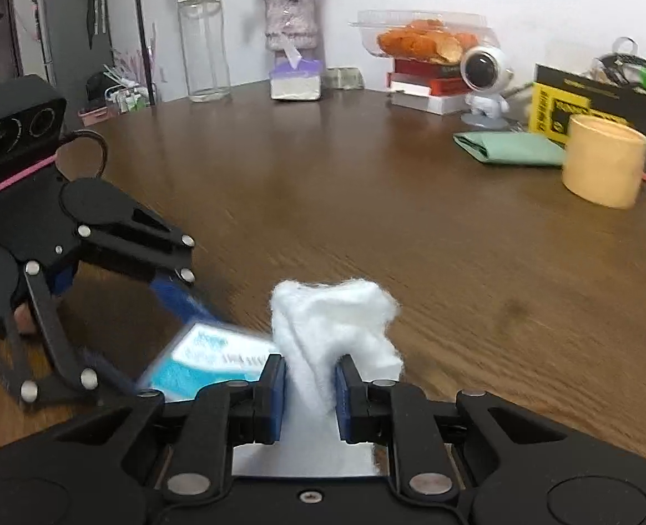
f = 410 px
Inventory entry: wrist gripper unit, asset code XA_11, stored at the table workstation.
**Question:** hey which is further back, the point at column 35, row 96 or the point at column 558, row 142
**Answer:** the point at column 558, row 142

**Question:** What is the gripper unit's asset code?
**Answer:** XA_11

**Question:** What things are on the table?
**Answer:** A white cloth, a badge-like card, a folded green cloth, a tan cup, a small white camera, a clear food container, boxes and a glass bottle.

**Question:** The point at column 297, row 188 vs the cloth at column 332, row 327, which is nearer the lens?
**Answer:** the cloth at column 332, row 327

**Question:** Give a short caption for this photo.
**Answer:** Robot grippers work with a white cloth and a plastic-sleeved card on a brown wooden table.

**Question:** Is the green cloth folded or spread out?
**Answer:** The green cloth is folded.

